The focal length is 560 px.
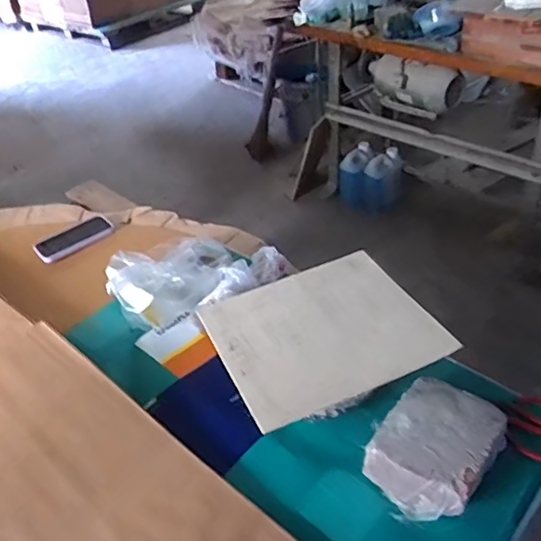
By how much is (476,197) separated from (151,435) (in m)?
1.80

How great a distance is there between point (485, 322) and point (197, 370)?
4.396ft

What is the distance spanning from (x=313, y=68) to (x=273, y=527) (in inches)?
94.45

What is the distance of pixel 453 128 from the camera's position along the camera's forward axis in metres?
2.25

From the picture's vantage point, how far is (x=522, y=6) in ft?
4.72

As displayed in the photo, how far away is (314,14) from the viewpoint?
2006 millimetres

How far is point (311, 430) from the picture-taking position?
73.2 cm

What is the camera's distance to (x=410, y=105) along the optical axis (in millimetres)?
1957

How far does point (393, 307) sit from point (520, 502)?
10.97 inches

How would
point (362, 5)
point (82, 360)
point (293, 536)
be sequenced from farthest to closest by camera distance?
point (362, 5)
point (82, 360)
point (293, 536)

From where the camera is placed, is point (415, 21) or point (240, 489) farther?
point (415, 21)

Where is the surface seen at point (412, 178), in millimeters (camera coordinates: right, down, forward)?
(572, -370, 2264)

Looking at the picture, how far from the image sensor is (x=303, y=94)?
9.212 feet

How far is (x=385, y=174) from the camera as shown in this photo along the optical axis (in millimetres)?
2263

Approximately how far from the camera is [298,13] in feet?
6.67

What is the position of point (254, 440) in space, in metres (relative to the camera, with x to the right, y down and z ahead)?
(-0.021, 0.221, 0.723)

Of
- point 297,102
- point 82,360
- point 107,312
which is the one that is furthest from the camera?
point 297,102

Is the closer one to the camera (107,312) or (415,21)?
(107,312)

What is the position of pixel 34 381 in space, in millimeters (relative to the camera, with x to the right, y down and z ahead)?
(-328, 154, 769)

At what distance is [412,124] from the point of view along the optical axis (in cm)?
201.9

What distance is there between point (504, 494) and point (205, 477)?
34.5 centimetres

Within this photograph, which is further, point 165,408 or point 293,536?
point 165,408

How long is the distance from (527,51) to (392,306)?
1.00 metres
